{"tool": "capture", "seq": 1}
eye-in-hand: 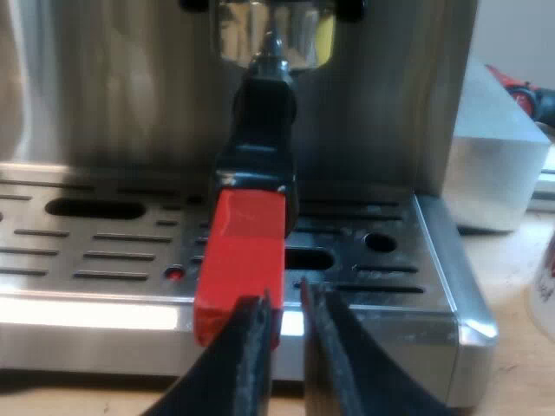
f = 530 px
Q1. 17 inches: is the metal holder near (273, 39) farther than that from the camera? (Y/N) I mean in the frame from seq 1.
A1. N

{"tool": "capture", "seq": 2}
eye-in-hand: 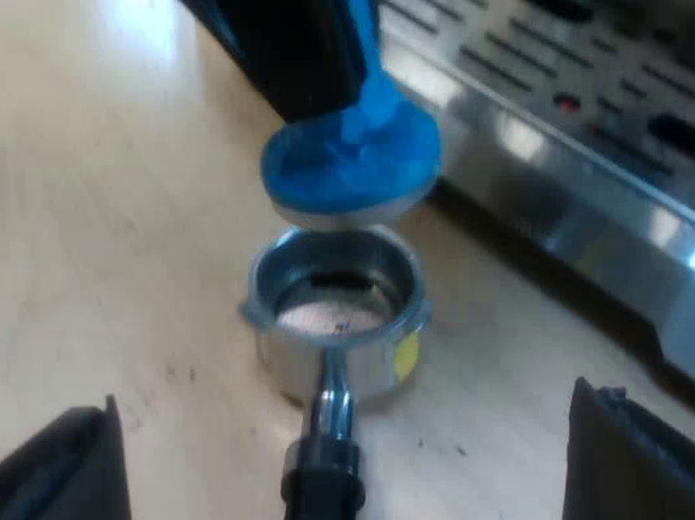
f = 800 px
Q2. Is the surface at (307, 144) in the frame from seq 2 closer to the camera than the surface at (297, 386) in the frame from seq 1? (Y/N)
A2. Y

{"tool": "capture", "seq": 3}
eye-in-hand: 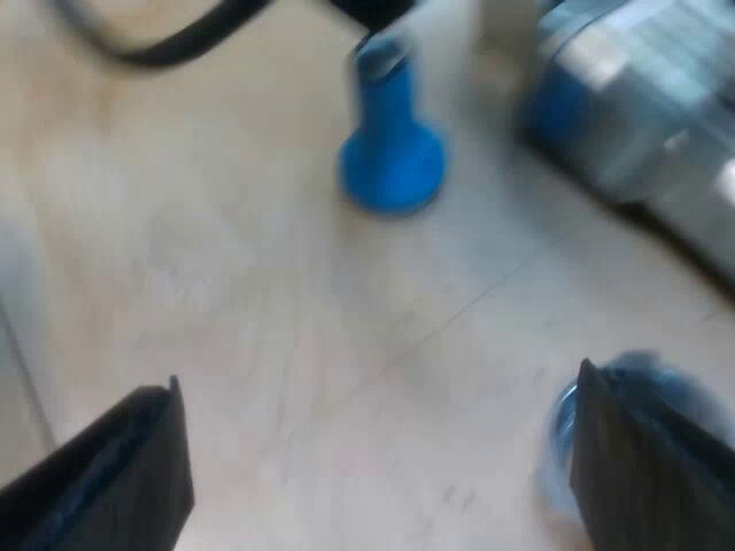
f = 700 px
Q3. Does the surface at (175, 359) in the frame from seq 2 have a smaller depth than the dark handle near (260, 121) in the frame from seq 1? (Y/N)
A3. N

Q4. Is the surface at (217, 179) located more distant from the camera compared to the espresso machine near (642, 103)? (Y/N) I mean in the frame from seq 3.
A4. Y

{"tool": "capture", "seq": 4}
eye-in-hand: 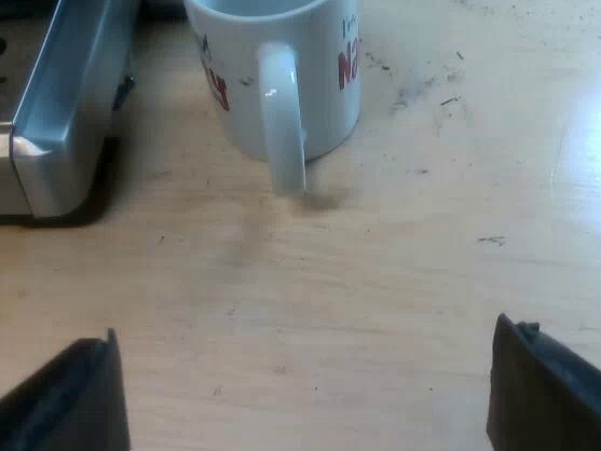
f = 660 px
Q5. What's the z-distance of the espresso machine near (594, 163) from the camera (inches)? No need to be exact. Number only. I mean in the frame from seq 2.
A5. 11

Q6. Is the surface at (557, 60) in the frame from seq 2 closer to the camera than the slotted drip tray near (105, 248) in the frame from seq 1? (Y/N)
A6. N

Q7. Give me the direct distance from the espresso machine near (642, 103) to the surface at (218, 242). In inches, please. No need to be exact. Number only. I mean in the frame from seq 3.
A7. 7

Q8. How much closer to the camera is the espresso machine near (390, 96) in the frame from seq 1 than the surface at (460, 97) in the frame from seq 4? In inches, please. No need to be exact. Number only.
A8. 2

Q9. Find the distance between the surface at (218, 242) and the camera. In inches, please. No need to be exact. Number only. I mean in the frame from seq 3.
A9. 12

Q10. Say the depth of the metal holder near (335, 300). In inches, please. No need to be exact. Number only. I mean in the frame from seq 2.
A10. 12

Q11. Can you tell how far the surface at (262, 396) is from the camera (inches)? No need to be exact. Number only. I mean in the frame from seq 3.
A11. 11

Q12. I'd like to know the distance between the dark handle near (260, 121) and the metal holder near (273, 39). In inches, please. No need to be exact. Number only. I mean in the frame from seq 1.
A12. 2

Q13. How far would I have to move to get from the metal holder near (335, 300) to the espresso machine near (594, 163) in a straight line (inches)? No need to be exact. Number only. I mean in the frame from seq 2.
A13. 4

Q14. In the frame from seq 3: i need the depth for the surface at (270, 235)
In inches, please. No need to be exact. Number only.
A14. 12

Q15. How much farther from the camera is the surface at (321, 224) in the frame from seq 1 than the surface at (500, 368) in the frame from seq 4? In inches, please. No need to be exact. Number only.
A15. 8

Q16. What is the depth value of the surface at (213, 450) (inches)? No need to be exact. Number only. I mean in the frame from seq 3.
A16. 10

